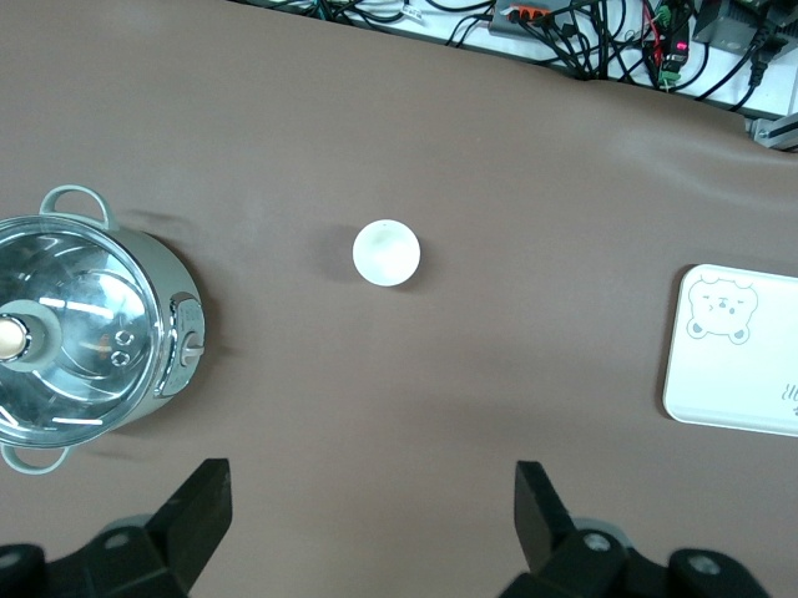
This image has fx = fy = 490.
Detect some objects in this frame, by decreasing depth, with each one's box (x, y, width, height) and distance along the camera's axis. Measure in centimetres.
- white rectangular tray: [663, 264, 135, 172], 67.1 cm
- white round cup: [353, 219, 67, 68], 57.2 cm
- white electric pot: [0, 186, 204, 287], 55.4 cm

